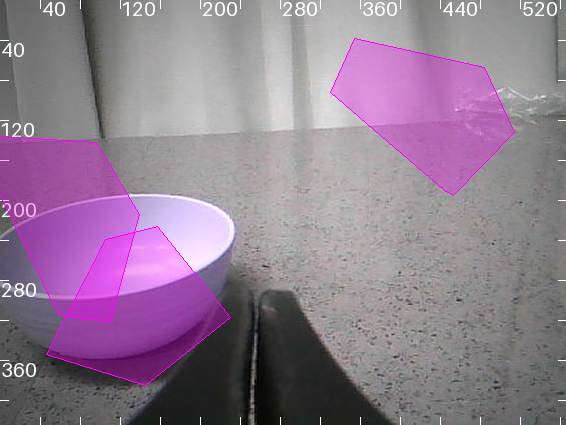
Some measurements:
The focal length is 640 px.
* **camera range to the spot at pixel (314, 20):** 76.2 cm
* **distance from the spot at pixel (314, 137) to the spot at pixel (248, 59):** 12.5 cm
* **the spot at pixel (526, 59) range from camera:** 78.9 cm
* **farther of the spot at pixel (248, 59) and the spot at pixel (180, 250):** The spot at pixel (248, 59)
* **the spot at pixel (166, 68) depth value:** 76.5 cm
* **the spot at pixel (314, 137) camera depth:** 75.0 cm
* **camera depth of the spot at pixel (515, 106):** 79.4 cm
